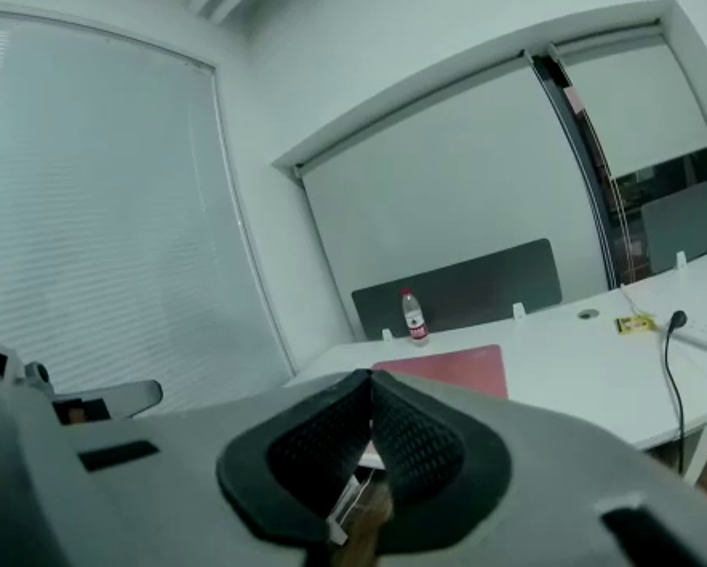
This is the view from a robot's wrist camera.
### what's the real distance the small bottle at [411, 317] to pixel [195, 290]
Report lengths in cm. Round it. Reply in plain English.
It's about 80 cm.

### Checking: how far is the small bottle at [411, 317] from my camera right now? Report lengths in cm. Round it. Reply in plain English.
Somewhere near 87 cm.

### Give me the range from the camera to pixel [527, 186]. Report lengths in cm. Round it. Reply in plain English.
79 cm.

### Report the point-to-point distance between pixel [304, 172] and pixel [459, 164]. Report lengths in cm. Round it. Reply in plain English.
approx 85 cm

### Work out which of pixel [211, 356] and pixel [267, 348] is closer to the camera. Reply in plain English.
Should be pixel [211, 356].

